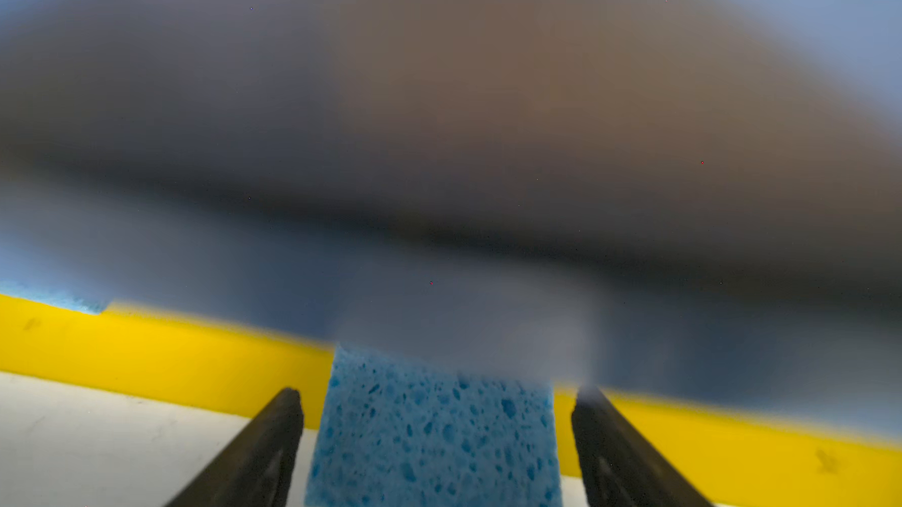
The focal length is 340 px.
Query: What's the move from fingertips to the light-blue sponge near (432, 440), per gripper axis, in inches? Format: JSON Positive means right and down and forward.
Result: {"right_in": 0.0, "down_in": 0.7, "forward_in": 0.0}
